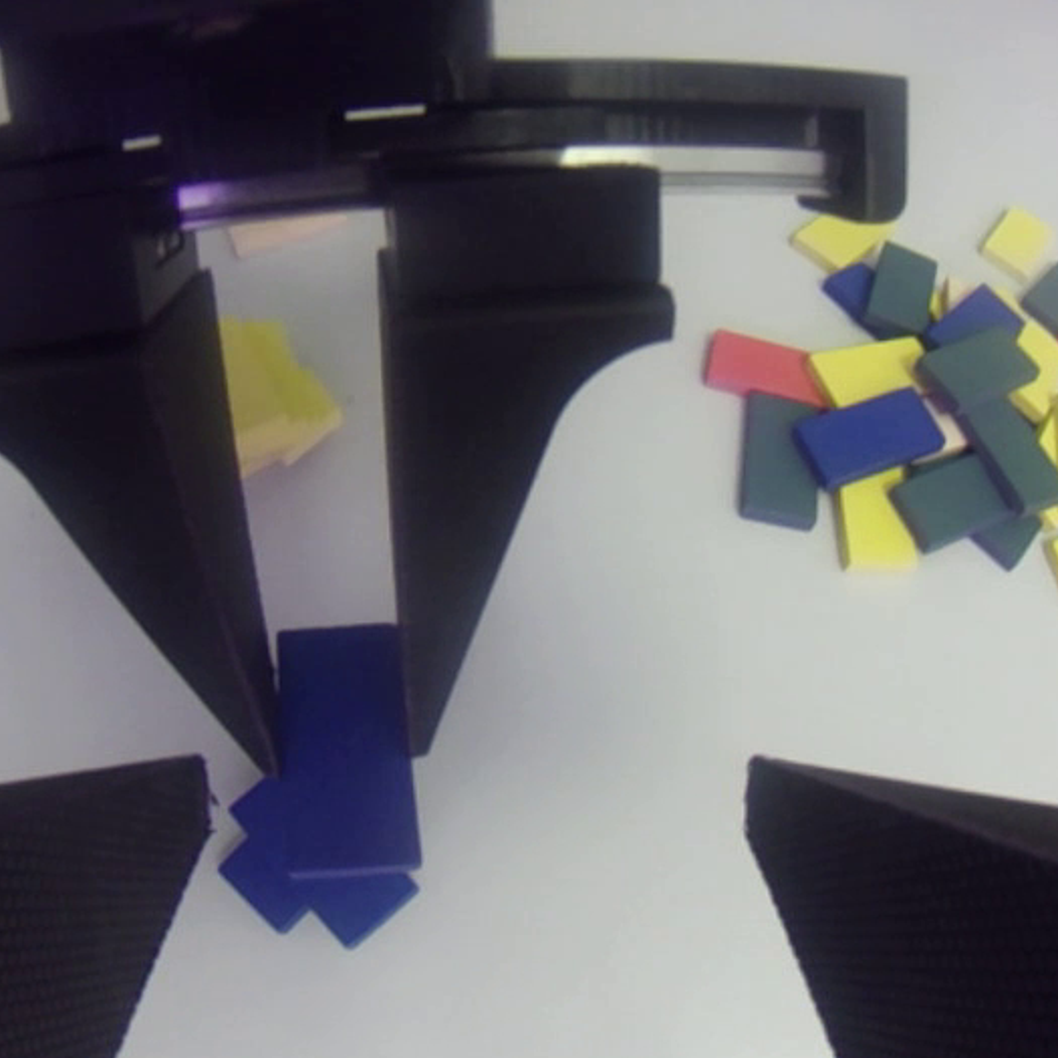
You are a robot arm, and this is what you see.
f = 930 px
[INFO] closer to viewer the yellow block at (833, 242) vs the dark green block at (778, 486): the dark green block
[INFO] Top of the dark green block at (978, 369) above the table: 21 mm
